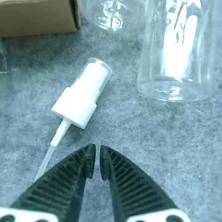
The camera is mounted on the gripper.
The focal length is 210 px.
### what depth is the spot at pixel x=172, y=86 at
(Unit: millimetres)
141 millimetres

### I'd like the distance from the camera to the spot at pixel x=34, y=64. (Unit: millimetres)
142 millimetres

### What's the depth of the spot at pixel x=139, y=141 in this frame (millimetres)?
136 millimetres

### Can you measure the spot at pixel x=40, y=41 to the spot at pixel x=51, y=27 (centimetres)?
1.4 centimetres

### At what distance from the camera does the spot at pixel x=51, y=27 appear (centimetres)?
13.6 centimetres

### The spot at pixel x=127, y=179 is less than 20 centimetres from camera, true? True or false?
true

